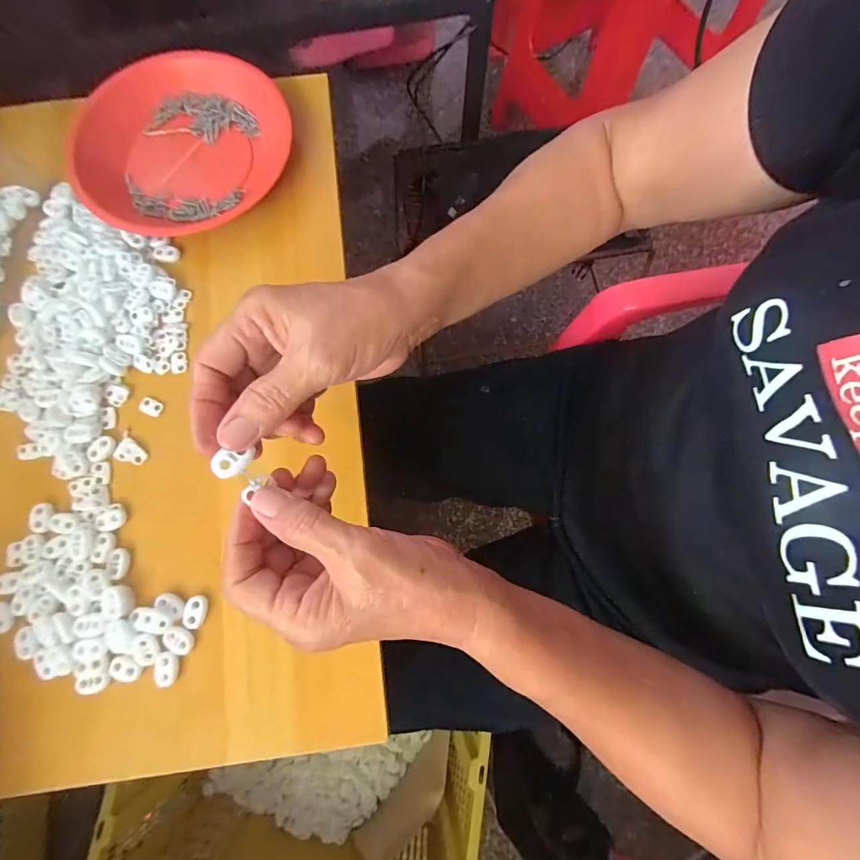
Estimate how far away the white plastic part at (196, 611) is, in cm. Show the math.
Opposite edges: (199, 595), (190, 630)
Actual size ≈ 2.6 cm
Size in the image = √((199 - 190)² + (630 - 595)²) = 36 px
Focal length ≈ 410 px
Depth = focal length · actual size / size in the image = 410 · 2.6 / 36 = 29.6 cm
